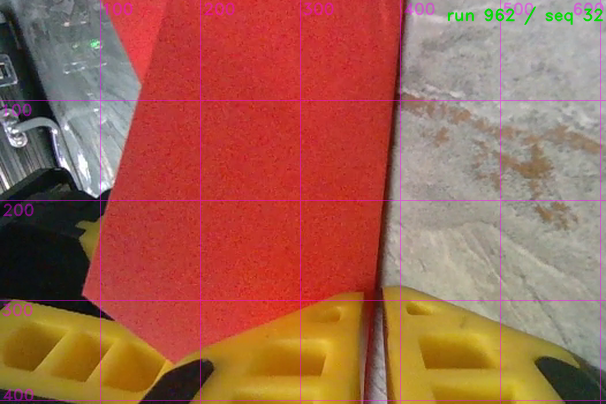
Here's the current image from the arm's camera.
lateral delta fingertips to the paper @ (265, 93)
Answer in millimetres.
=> 19 to the left
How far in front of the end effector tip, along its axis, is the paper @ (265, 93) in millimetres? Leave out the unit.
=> 5
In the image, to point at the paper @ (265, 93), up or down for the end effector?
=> up
